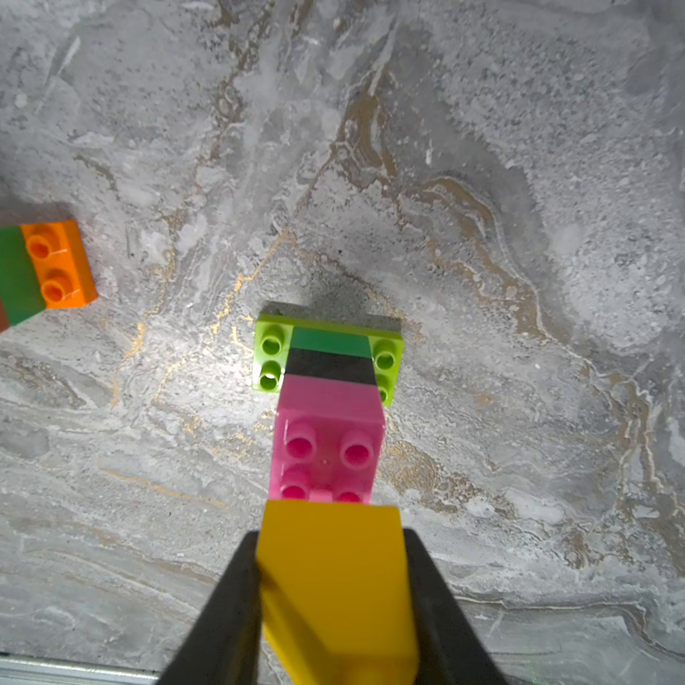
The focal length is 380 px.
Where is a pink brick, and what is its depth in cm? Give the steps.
Position in the image: (329, 422)
Opposite edges: (274, 436), (380, 448)
Span in pixels = √((380 - 274)² + (448 - 436)²) = 107 px
Actual span ≈ 3.1 cm
Distance from the camera = focal length × actual span / span in pixels = 380 × 3.1 / 107 = 11.0 cm
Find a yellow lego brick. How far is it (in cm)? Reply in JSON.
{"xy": [329, 555], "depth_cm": 8.2}
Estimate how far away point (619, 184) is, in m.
0.15
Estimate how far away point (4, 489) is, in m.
0.20
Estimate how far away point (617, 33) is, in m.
0.13
